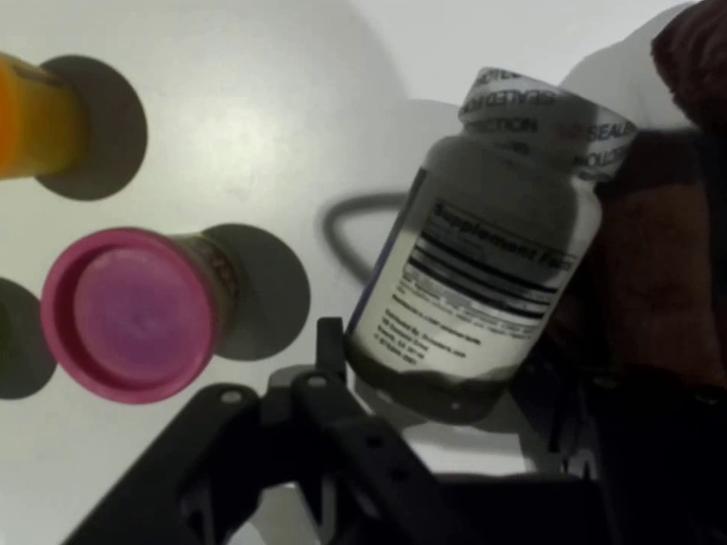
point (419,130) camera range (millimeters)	185
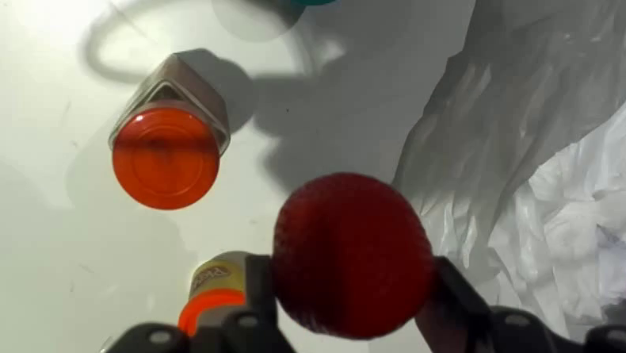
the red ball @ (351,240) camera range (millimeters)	153
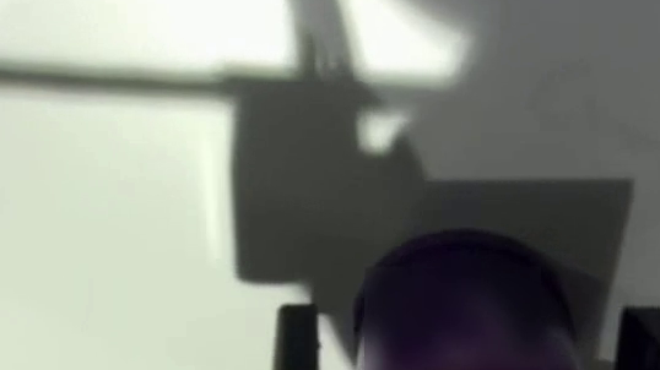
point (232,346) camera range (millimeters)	198
